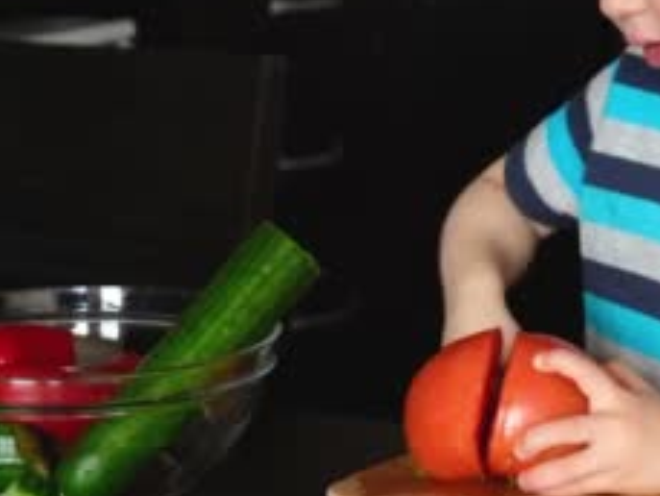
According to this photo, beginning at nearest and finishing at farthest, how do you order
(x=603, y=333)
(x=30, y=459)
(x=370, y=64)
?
(x=30, y=459) < (x=603, y=333) < (x=370, y=64)

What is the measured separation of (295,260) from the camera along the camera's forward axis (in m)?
1.04

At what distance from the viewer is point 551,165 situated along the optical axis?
4.54 ft

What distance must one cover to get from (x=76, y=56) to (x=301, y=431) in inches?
20.1

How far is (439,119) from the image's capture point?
3.37 meters

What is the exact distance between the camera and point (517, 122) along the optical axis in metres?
3.61

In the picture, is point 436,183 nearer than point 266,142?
No

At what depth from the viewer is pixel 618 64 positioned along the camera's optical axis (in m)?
1.36

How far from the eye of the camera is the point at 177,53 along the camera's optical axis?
148cm

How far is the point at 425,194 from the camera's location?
3.35 metres

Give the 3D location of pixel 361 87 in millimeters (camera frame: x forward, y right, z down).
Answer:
(3188, 44, -223)

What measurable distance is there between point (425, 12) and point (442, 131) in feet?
0.59

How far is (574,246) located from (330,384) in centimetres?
85

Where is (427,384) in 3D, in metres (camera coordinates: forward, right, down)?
(1.02, 0.04, 0.06)

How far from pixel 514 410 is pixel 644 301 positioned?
1.05 feet

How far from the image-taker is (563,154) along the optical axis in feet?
4.56

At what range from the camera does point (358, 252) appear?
3.13 m

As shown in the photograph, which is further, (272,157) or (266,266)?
(272,157)

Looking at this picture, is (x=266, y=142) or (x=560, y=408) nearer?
(x=560, y=408)

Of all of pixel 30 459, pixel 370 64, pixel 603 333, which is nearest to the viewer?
pixel 30 459

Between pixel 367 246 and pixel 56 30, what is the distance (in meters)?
0.74

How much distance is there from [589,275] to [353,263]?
1.77m

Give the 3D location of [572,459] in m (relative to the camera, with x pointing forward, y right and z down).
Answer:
(0.99, 0.10, 0.09)
